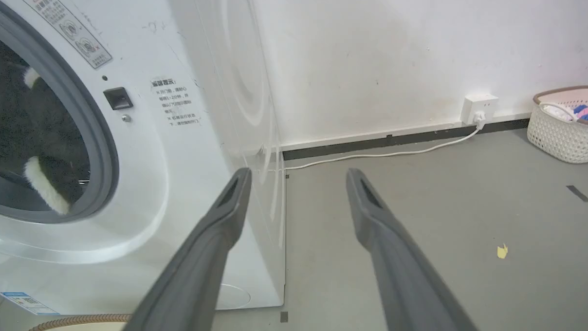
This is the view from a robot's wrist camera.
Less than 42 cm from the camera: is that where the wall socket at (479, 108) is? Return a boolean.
False
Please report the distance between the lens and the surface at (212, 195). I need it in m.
0.294
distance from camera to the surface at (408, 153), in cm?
83.3
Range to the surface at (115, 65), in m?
0.220
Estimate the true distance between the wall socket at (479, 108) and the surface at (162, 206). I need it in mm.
943
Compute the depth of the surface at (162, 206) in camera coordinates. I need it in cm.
31.7
